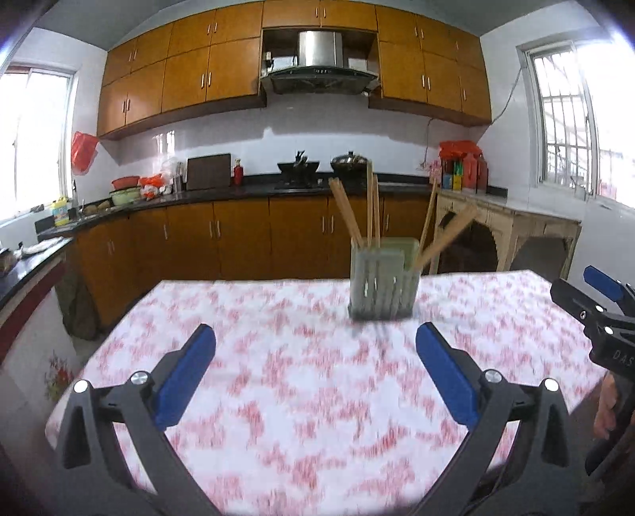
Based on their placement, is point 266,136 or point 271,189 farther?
point 266,136

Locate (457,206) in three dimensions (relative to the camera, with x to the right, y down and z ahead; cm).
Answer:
(85.7, -31.7, 128.5)

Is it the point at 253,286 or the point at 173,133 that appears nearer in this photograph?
the point at 253,286

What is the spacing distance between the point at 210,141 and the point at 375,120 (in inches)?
58.29

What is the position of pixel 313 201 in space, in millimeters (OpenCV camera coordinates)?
(-18, -369, 1543)

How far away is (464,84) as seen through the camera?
1415 millimetres

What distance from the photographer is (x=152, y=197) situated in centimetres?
173.9

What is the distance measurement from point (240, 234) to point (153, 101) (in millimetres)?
1404

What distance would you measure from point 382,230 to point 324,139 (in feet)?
3.144

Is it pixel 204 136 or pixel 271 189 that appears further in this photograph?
pixel 204 136

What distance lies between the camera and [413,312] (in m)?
0.474

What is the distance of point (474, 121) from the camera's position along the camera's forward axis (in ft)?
5.412

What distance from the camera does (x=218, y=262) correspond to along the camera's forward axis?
1.640 meters

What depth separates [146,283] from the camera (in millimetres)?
1660

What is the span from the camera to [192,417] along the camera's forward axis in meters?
0.233

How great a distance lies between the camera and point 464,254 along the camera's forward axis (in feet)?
4.283

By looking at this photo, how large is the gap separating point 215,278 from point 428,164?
2.118m

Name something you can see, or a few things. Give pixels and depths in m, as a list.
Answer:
- holder [383, 278]: 0.417 m
- table [278, 397]: 0.284 m
